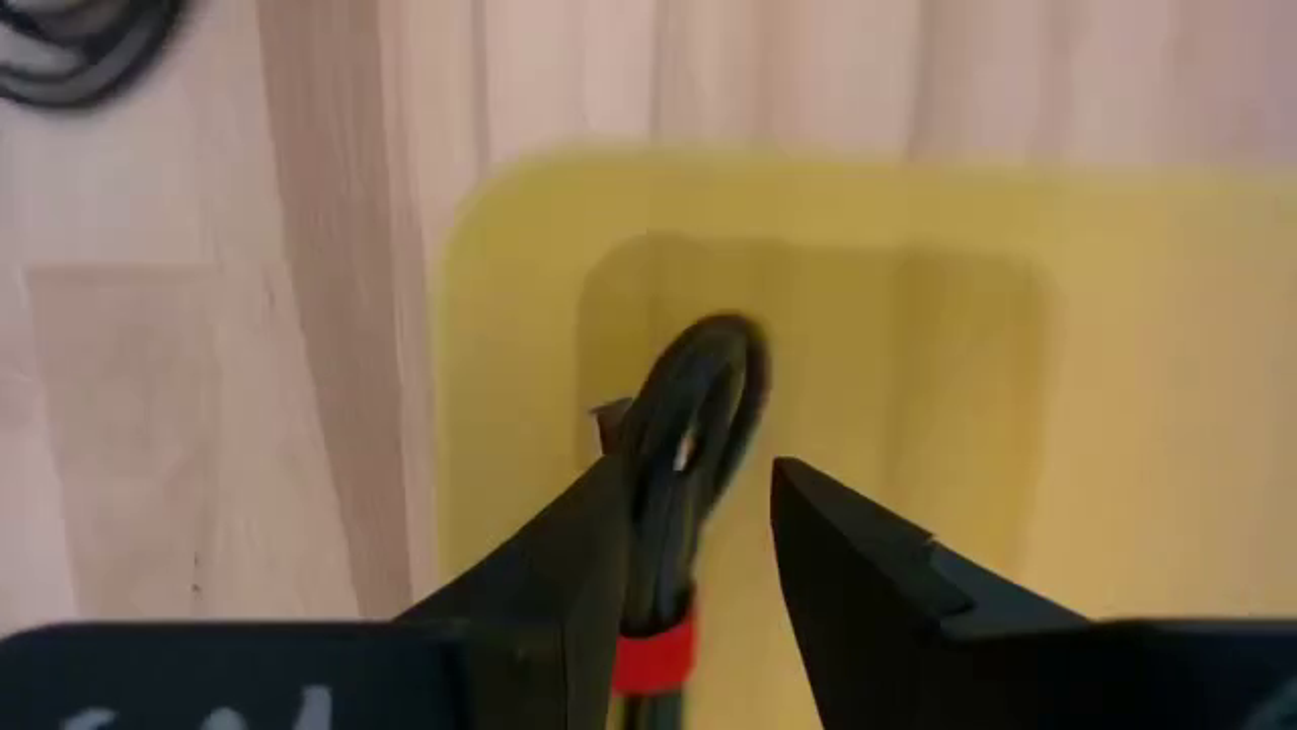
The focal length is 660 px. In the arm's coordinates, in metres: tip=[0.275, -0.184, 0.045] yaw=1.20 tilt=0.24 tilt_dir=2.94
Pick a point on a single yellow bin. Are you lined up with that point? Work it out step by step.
Single yellow bin: at (507, 284)
Going straight down, the gripper lands at: (705, 474)
Offset right in the picture ≈ -0.047 m
Offset up in the picture ≈ 0.033 m
Picture right, in the arm's axes = (cos(yaw), sin(yaw)) = (cos(1.20), sin(1.20)) = (0.362, 0.932)
Picture up, in the arm's axes = (-sin(yaw), cos(yaw)) = (-0.932, 0.362)
Move = offset right × picture right + offset up × picture up = -0.047 × (0.362, 0.932) + 0.033 × (-0.932, 0.362) = (-0.048, -0.032) m
New position = tip + move = (0.275, -0.184) + (-0.048, -0.032) = (0.227, -0.216) m
Length of the move = √((-0.048)² + (-0.032)²) = 0.058 m
Lined up (within 0.02 m)? 0.058 ≥ 0.02, so no
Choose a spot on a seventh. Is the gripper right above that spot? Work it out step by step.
Seventh: at (685, 477)
Going straight down, the gripper lands at: (705, 474)
Offset right in the picture ≈ -0.004 m
Offset up in the picture ≈ -0.001 m
Picture right, in the arm's axes = (cos(yaw), sin(yaw)) = (cos(1.20), sin(1.20)) = (0.362, 0.932)
Picture up, in the arm's axes = (-sin(yaw), cos(yaw)) = (-0.932, 0.362)
Move = offset right × picture right + offset up × picture up = -0.004 × (0.362, 0.932) + (-0.001) × (-0.932, 0.362) = (-0.001, -0.004) m
New position = tip + move = (0.275, -0.184) + (-0.001, -0.004) = (0.274, -0.188) m
Length of the move = √((-0.001)² + (-0.004)²) = 0.004 m
Lined up (within 0.02 m)? 0.004 < 0.02, so yes
